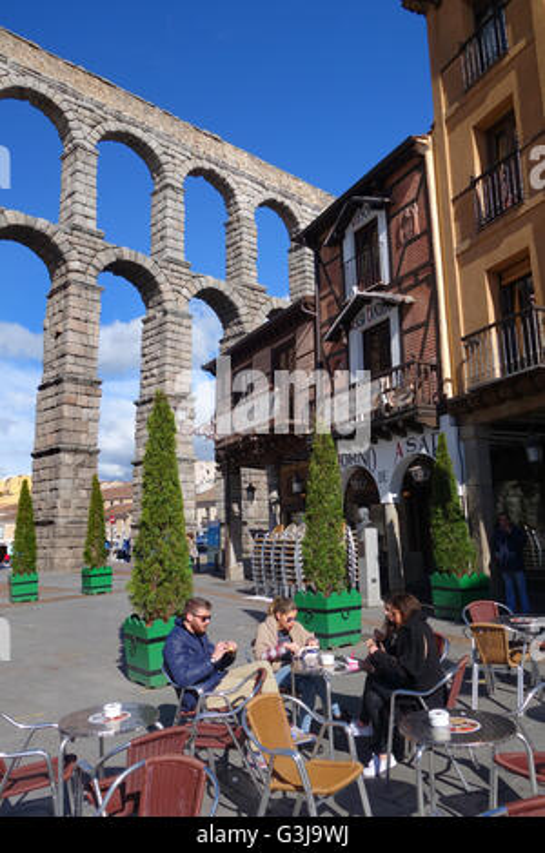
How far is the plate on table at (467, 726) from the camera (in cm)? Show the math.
Opposite edges: (450, 725), (481, 726)
True size: about 18.9 cm
Size in pixels = sqrt((481 - 450)^2 + (726 - 725)^2) = 31 px
Focal length: about 570 px
Depth = focal length * true size / size in pixels = 570 * 18.9 / 31 = 347.5 cm
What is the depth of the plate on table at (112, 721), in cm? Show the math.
Opposite edges: (88, 717), (130, 716)
True size: about 28.3 cm
Size in pixels = sqrt((130 - 88)^2 + (717 - 716)^2) = 42 px
Depth = focal length * true size / size in pixels = 570 * 28.3 / 42 = 384.1 cm
